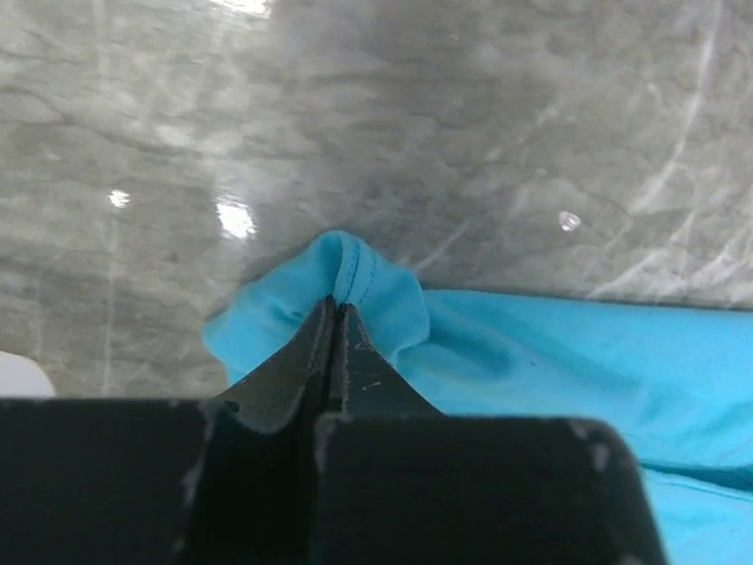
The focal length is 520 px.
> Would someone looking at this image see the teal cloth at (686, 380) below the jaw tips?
Yes.
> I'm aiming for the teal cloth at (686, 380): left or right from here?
Right, I think.
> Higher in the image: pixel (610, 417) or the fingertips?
In the image, the fingertips appear higher than pixel (610, 417).
